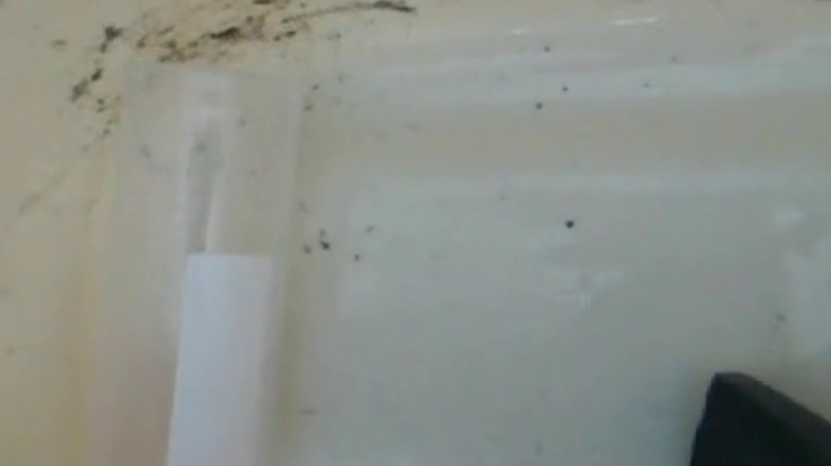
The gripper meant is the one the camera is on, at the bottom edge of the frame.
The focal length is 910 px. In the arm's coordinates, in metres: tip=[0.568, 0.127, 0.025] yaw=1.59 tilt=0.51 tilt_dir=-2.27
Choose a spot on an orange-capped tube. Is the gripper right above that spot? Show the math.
Orange-capped tube: pixel (204, 407)
Going straight down, the gripper lands at: (382, 406)
Offset right in the picture ≈ -0.021 m
Offset up in the picture ≈ 0.001 m
Picture right, in the arm's axes = (cos(yaw), sin(yaw)) = (cos(1.59), sin(1.59)) = (-0.019, 1.000)
Picture up, in the arm's axes = (-sin(yaw), cos(yaw)) = (-1.000, -0.019)
Move = offset right * picture right + offset up * picture up = -0.021 * (-0.019, 1.000) + 0.001 * (-1.000, -0.019) = (-0.001, -0.021) m
Goal = tip + move = (0.568, 0.127) + (-0.001, -0.021) = (0.567, 0.106) m
Length of the move = sqrt((-0.001)^2 + (-0.021)^2) = 0.021 m
Lined up (within 0.02 m)? 0.021 >= 0.02, so no
